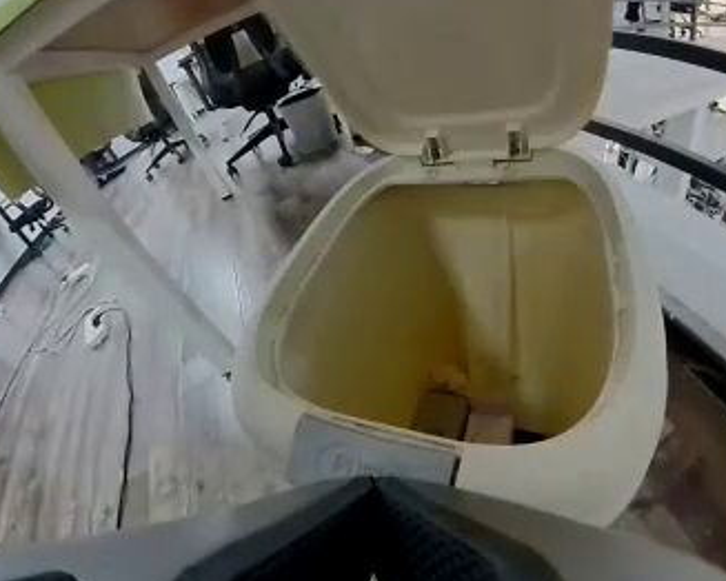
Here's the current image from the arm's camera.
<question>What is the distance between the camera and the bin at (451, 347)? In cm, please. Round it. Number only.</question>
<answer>44</answer>
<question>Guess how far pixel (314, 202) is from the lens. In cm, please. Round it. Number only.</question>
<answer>121</answer>
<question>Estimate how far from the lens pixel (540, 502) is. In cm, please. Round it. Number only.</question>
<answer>9</answer>
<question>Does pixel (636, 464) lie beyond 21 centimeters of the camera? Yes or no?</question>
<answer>no</answer>
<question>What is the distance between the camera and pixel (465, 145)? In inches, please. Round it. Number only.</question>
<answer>10</answer>
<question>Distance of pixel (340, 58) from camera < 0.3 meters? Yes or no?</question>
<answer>yes</answer>
